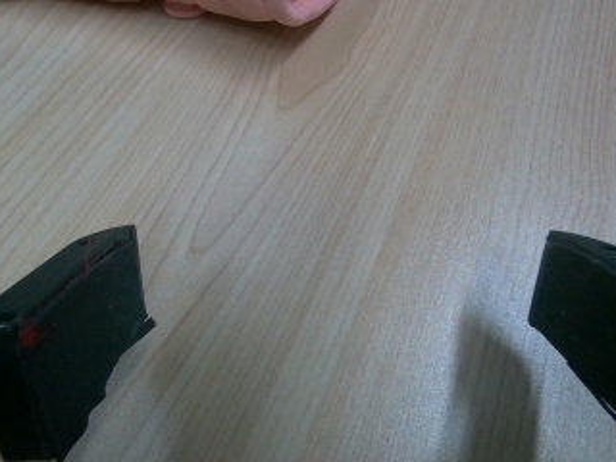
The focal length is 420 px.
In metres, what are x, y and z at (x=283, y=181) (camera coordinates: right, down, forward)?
(-0.007, -0.015, 0.126)

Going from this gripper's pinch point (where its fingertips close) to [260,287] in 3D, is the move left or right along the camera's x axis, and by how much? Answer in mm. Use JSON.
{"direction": "left", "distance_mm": 20}

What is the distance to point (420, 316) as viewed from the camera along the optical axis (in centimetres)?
10.6

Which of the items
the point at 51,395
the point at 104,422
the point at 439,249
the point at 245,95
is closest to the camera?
the point at 51,395

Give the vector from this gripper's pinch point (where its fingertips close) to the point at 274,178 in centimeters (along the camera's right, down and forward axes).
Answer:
(-1.8, -2.3, 1.4)

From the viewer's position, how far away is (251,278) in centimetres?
11.1

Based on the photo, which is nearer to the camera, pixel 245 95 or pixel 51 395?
pixel 51 395

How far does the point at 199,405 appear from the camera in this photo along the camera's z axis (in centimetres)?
9.5

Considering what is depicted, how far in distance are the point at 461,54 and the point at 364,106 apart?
46 mm

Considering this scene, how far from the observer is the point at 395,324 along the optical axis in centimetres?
10.5

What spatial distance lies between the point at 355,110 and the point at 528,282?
75mm

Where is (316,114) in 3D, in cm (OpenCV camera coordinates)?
(0.3, -3.9, 14.0)

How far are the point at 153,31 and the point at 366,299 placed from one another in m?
0.135

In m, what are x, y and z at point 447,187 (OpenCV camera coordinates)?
(0.042, -0.013, 0.125)

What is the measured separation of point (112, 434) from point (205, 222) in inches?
2.25

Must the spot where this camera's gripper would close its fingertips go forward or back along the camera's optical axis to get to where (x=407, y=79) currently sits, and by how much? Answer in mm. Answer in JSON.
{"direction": "forward", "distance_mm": 35}

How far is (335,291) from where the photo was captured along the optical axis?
0.358 ft

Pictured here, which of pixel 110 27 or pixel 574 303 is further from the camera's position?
pixel 110 27

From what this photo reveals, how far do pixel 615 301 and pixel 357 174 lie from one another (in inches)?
2.92

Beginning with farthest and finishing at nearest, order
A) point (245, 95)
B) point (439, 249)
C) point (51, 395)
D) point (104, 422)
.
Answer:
point (245, 95)
point (439, 249)
point (104, 422)
point (51, 395)

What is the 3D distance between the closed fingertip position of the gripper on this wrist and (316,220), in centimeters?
1.3

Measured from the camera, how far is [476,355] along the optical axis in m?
0.101

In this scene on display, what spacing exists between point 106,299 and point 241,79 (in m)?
0.100

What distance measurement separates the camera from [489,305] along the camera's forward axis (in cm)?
10.7

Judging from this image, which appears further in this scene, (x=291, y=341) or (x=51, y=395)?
(x=291, y=341)

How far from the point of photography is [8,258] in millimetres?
113

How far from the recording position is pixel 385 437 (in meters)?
0.092
